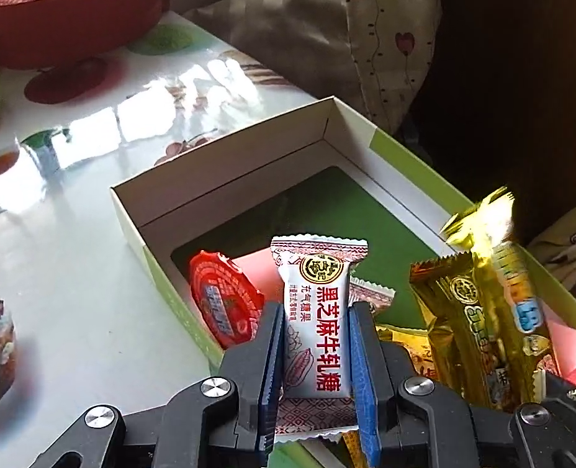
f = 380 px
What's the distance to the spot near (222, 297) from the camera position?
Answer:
approximately 0.145 m
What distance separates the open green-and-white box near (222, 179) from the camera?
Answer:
approximately 0.213 m
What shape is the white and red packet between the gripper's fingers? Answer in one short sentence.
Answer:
It is a narrow rectangle with zigzag edges at its ends.
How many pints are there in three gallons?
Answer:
24 pints
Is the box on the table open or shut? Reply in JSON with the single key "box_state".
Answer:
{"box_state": "open"}
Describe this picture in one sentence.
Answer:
A black gripper holds a small white and red wrapped sweet with Chinese writing over a box containing other shiny packets, on a table with a colourful printed surface.
